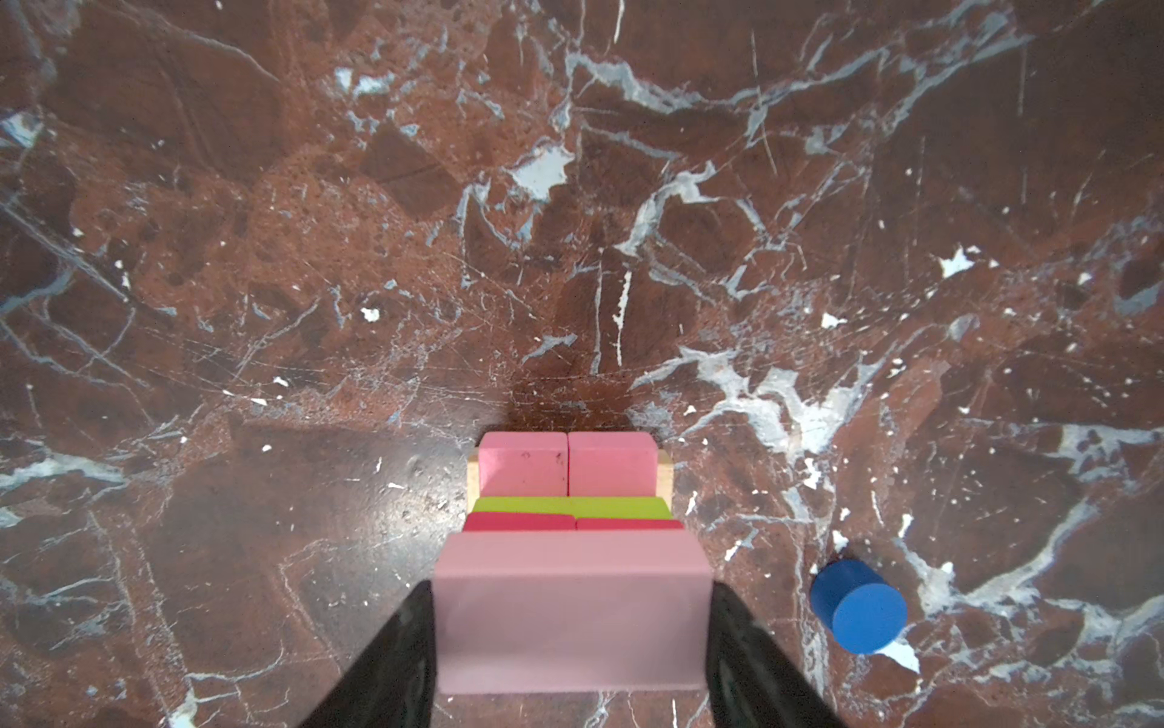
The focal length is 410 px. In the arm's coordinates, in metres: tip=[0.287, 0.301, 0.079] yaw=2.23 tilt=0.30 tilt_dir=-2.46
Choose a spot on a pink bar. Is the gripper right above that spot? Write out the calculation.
Pink bar: at (567, 636)
Where the gripper would land: (562, 601)
Error right in the picture ≈ 0.002 m
Error up in the picture ≈ -0.004 m
Picture right, in the arm's axes = (cos(yaw), sin(yaw)) = (cos(2.23), sin(2.23)) = (-0.612, 0.790)
Picture up, in the arm's axes = (-sin(yaw), cos(yaw)) = (-0.790, -0.612)
Move = error right × picture right + error up × picture up = 0.002 × (-0.612, 0.790) + (-0.004) × (-0.790, -0.612) = (0.002, 0.004) m
Target = tip + move = (0.287, 0.301) + (0.002, 0.004) = (0.289, 0.305) m
Distance to move = √(0.002² + 0.004²) = 0.004 m
Lined up (within 0.02 m)? 0.004 < 0.02, so yes
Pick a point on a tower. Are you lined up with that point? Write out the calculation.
Tower: at (567, 469)
Where the gripper would land: (562, 601)
Error right in the picture ≈ 0.001 m
Error up in the picture ≈ 0.013 m
Picture right, in the arm's axes = (cos(yaw), sin(yaw)) = (cos(2.23), sin(2.23)) = (-0.612, 0.790)
Picture up, in the arm's axes = (-sin(yaw), cos(yaw)) = (-0.790, -0.612)
Move = error right × picture right + error up × picture up = 0.001 × (-0.612, 0.790) + 0.013 × (-0.790, -0.612) = (-0.011, -0.007) m
Target = tip + move = (0.287, 0.301) + (-0.011, -0.007) = (0.276, 0.294) m
Distance to move = √((-0.011)² + (-0.007)²) = 0.013 m
Lined up (within 0.02 m)? 0.013 < 0.02, so yes
